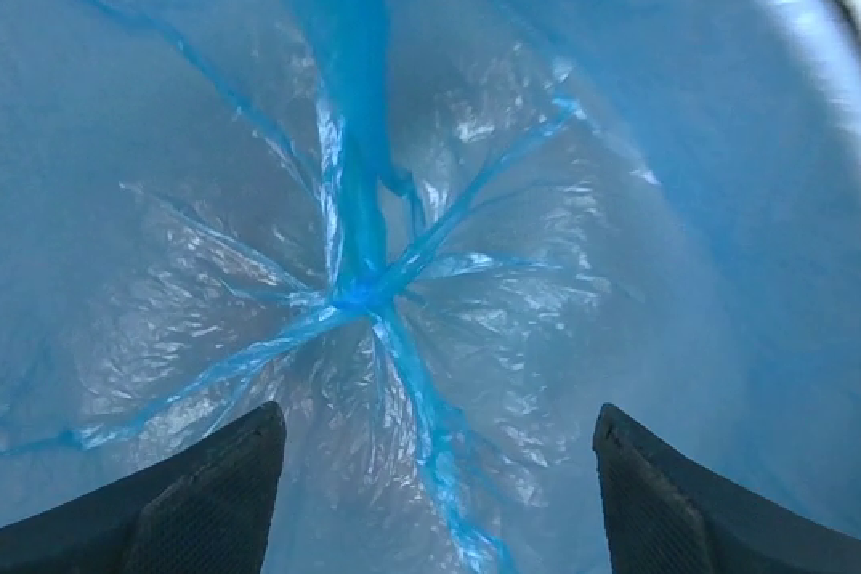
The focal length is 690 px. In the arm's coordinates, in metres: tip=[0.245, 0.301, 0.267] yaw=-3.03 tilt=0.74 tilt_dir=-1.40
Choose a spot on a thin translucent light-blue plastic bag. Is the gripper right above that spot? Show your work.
Thin translucent light-blue plastic bag: pixel (209, 178)
Spot straight below the gripper: (467, 335)
Gap right in the picture ≈ -0.092 m
Gap up in the picture ≈ 0.058 m
Picture right, in the arm's axes = (cos(yaw), sin(yaw)) = (cos(-3.03), sin(-3.03)) = (-0.994, -0.111)
Picture up, in the arm's axes = (-sin(yaw), cos(yaw)) = (0.111, -0.994)
Move = gap right × picture right + gap up × picture up = -0.092 × (-0.994, -0.111) + 0.058 × (0.111, -0.994) = (0.098, -0.047) m
Target = tip + move = (0.245, 0.301) + (0.098, -0.047) = (0.343, 0.254) m
Distance to move = √(0.098² + (-0.047)²) = 0.109 m
Lined up (within 0.02 m)? 0.109 ≥ 0.02, so no
